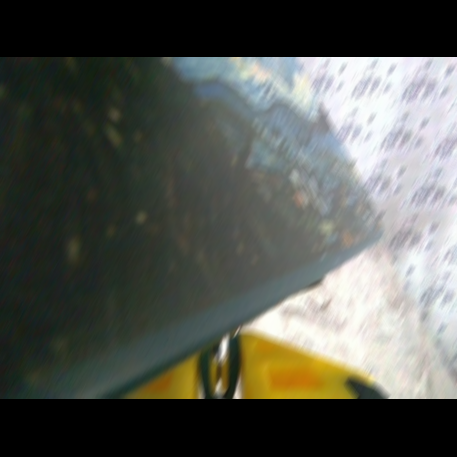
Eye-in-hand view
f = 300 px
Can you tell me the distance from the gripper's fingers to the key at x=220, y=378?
1.2 cm
